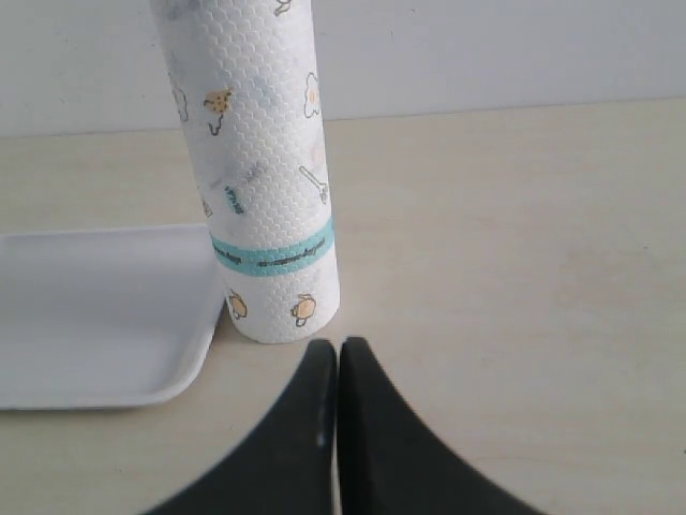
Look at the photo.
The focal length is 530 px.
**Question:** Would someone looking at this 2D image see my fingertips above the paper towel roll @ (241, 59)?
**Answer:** Nope.

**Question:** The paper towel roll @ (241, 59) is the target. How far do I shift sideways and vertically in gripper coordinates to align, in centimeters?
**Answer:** Shift 4.6 cm left and 6.2 cm up.

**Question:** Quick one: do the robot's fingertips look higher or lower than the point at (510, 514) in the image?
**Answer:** The robot's fingertips are higher in the image.

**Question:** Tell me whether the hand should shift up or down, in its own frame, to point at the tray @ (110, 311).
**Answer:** You'd move down.

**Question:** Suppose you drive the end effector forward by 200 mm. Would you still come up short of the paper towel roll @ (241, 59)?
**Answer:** Nope

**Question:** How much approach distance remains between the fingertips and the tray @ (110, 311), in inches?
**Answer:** Approx. 10.3 in.

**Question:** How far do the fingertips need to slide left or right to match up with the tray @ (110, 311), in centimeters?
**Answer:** That's 17.3 cm left.

